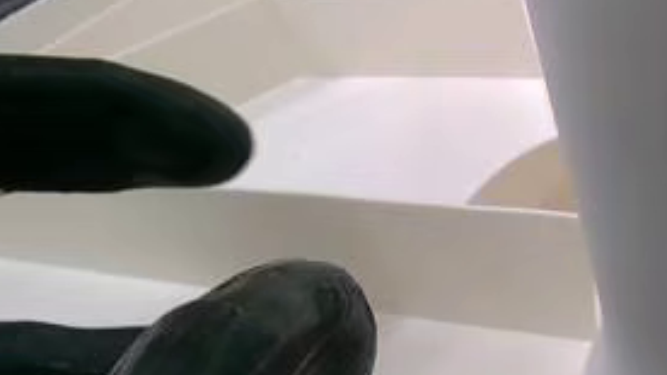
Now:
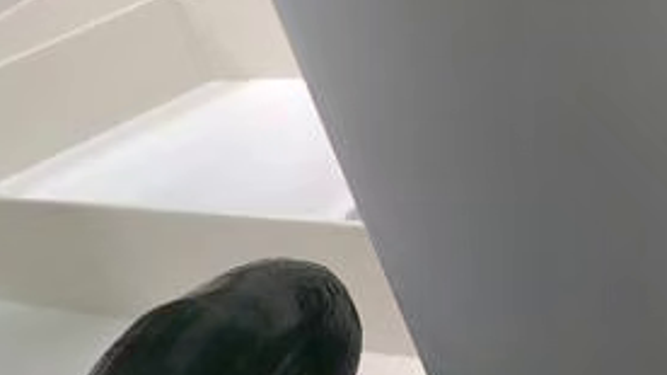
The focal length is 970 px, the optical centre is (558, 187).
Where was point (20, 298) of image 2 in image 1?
hidden
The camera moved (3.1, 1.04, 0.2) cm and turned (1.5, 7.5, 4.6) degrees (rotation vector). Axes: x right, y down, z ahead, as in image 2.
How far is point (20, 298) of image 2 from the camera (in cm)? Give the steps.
Match in image 1: hidden, so can't triangulate
Depth ≈ 20.5 cm
